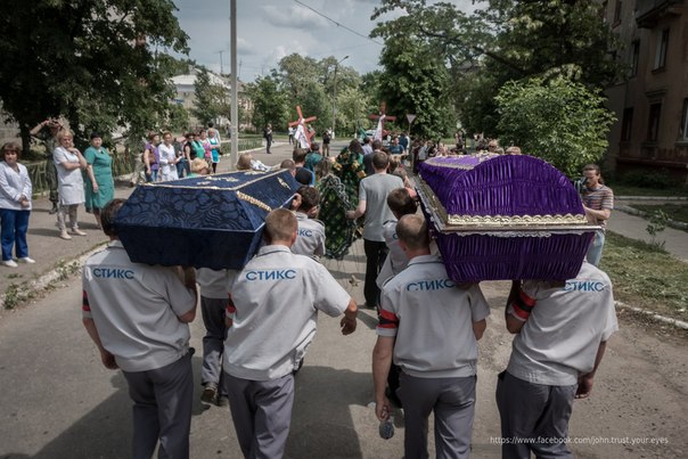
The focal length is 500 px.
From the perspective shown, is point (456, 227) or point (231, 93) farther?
point (231, 93)

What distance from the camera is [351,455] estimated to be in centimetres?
365

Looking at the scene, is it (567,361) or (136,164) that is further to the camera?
(136,164)

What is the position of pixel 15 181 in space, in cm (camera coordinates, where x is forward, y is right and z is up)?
(714, -467, 68)

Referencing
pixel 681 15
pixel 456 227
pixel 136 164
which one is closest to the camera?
pixel 456 227

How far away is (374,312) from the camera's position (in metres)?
6.45

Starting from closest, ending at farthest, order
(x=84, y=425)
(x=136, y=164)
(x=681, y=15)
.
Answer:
(x=84, y=425) → (x=136, y=164) → (x=681, y=15)

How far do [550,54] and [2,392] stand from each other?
21.5 m

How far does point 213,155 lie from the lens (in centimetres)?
1723

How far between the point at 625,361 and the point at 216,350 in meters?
4.18

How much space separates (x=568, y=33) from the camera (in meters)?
20.8

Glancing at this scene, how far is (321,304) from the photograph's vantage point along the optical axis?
287 cm

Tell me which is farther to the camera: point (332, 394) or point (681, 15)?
point (681, 15)

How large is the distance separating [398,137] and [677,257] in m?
18.4

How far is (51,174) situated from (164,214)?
996 cm

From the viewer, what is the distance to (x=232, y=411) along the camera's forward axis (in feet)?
9.50

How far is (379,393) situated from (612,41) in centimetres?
2282

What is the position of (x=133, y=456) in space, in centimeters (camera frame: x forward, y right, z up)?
(305, -127, -137)

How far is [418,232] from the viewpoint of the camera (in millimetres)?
2953

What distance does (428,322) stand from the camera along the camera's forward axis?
8.92ft

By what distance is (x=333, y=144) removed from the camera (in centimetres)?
5178

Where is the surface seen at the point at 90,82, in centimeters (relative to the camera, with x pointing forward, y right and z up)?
(1514, -763, 443)

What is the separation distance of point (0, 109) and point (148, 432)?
727 inches
